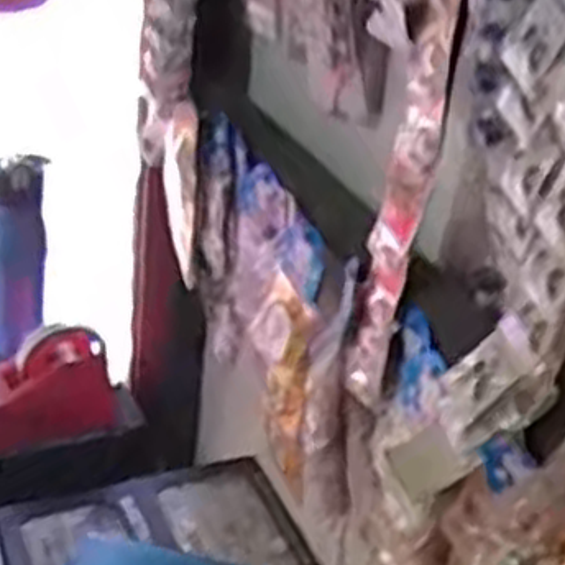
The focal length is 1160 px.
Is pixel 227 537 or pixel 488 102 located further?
pixel 227 537

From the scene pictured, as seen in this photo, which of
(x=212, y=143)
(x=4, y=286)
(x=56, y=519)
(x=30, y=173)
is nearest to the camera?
(x=212, y=143)

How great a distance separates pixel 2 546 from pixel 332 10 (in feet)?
1.627

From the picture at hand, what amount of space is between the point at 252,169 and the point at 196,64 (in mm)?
121

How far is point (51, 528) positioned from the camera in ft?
3.070

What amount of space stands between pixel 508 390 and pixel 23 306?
0.771 m

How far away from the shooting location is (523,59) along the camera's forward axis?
1.689 feet

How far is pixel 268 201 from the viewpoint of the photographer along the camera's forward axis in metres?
0.774

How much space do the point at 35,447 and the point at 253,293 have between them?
0.316 m

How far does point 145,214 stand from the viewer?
3.455 ft

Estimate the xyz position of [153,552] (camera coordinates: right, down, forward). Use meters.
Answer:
(-0.101, 0.212, 0.908)

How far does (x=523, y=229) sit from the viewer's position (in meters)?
0.542

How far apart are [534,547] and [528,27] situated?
0.231m

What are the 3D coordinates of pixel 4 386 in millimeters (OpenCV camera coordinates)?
(-248, 93, 1020)

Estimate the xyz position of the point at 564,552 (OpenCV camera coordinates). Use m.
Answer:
(0.122, 0.117, 0.516)

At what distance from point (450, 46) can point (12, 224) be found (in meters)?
0.636

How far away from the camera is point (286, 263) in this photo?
75.6 centimetres

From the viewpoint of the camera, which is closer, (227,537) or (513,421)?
(513,421)

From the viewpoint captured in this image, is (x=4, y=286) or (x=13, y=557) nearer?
(x=13, y=557)

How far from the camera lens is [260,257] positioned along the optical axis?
814mm

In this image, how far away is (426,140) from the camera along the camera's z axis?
1.980 ft

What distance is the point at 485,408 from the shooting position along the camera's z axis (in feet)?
1.768

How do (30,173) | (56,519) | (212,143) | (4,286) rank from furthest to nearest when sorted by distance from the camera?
(4,286) → (30,173) → (56,519) → (212,143)
